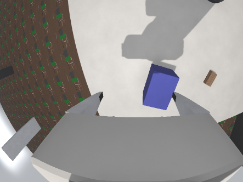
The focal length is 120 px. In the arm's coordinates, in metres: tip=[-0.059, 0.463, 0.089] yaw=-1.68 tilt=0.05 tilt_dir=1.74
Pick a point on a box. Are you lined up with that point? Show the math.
Box: pixel (159, 87)
Going straight down, the gripper lands at: (141, 65)
Offset right in the image: about 0.045 m
Offset up in the image: about -0.031 m
Image right, in the arm's axes = (cos(yaw), sin(yaw)) = (cos(-1.68), sin(-1.68)) = (-0.109, -0.994)
Image up, in the arm's axes = (-sin(yaw), cos(yaw)) = (0.994, -0.109)
Move = offset right * image right + offset up * image up = 0.045 * (-0.109, -0.994) + (-0.031) * (0.994, -0.109) = (-0.036, -0.041) m
Target = tip + move = (-0.059, 0.463) + (-0.036, -0.041) = (-0.095, 0.422) m
Length of the move = sqrt((-0.036)^2 + (-0.041)^2) = 0.055 m
Lined up (within 0.02 m)? 0.055 >= 0.02, so no
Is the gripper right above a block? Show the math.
Block: pixel (210, 78)
Going straight down, the gripper lands at: (141, 65)
Offset right in the image: about 0.207 m
Offset up in the image: about -0.030 m
Image right, in the arm's axes = (cos(yaw), sin(yaw)) = (cos(-1.68), sin(-1.68)) = (-0.109, -0.994)
Image up, in the arm's axes = (-sin(yaw), cos(yaw)) = (0.994, -0.109)
Move = offset right * image right + offset up * image up = 0.207 * (-0.109, -0.994) + (-0.030) * (0.994, -0.109) = (-0.052, -0.202) m
Target = tip + move = (-0.059, 0.463) + (-0.052, -0.202) = (-0.111, 0.261) m
Length of the move = sqrt((-0.052)^2 + (-0.202)^2) = 0.209 m
Lined up (within 0.02 m)? 0.209 >= 0.02, so no
